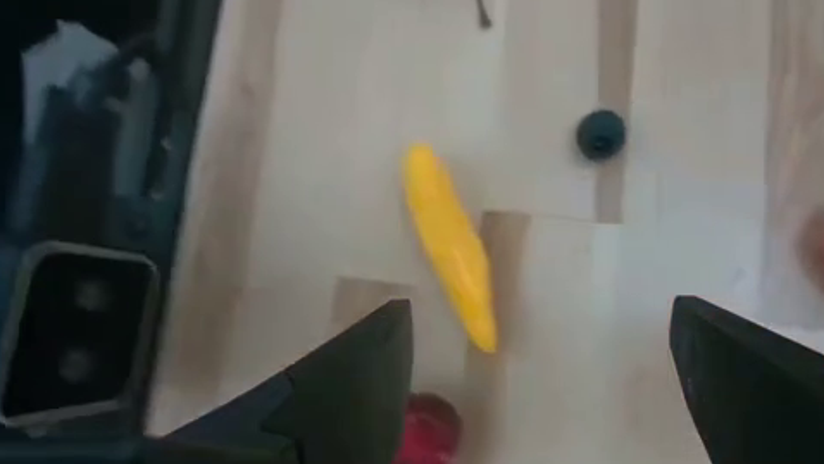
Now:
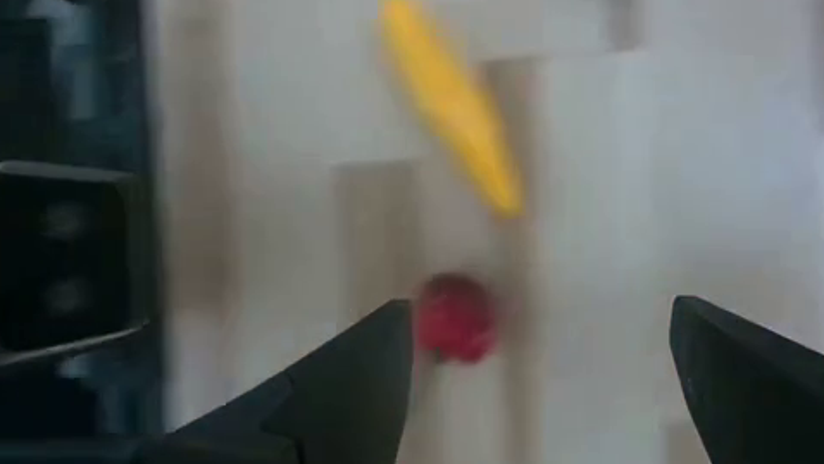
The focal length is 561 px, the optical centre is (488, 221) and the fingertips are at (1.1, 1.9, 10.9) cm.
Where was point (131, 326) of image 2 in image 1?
[124, 399]
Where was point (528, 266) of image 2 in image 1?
[495, 399]
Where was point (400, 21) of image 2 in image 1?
[419, 164]
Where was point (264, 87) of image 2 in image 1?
[289, 199]
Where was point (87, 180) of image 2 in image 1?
[119, 260]
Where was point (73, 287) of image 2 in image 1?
[83, 357]
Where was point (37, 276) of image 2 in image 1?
[58, 343]
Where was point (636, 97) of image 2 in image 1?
[612, 265]
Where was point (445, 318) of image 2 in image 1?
[416, 435]
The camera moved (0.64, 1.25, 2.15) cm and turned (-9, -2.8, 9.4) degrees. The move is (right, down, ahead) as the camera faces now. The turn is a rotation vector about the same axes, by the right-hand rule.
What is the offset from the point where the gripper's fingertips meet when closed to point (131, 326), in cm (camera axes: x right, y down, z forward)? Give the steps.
Same point in image 1: (124, 399)
Lens distortion: small
Without the rotation = (124, 399) rotated by (9, 2.8, -9.4) degrees = (200, 353)
Shift in x = 200 - 131 = 69 px
Pixels from centre = 200 - 488 = -288 px
Depth = (focal length * move right - pixels from centre * move ahead) / shift = (561 * 0.64 - (-288) * 2.15) / 69 = (359.04 - (-619.2)) / 69 = 978.24 / 69 = 14.2 cm
Right of the camera ≈ -9.2 cm
Down from the camera ≈ 2.7 cm
Offset = (right, down, depth) - fingertips = (-9.2, 2.7, 14.2) - (1.1, 1.9, 10.9) = (-10.3, 0.8, 3.3) cm
Between the fingers? no
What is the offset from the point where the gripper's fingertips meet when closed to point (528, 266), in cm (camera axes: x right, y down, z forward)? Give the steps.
Same point in image 1: (495, 399)
Lens distortion: small
Without the rotation = (495, 399) rotated by (9, 2.8, -9.4) degrees = (543, 301)
Shift in y = 301 - 266 = 35 px
Pixels from centre = 301 - 221 = 80 px
Depth = (focal length * move down - pixels from centre * move ahead) / shift = (561 * 1.25 - 80 * 2.15) / 35 = (701.25 - 172) / 35 = 529.25 / 35 = 15.1 cm
Right of the camera = (x - centre x) * depth / focal length = (528 - 488) * 15.1 / 561 = 1.1 cm
Down from the camera = (y - centre y) * depth / focal length = (266 - 221) * 15.1 / 561 = 1.2 cm
Offset = (right, down, depth) - fingertips = (1.1, 1.2, 15.1) - (1.1, 1.9, 10.9) = (0.0, -0.7, 4.2) cm
Between the fingers? no
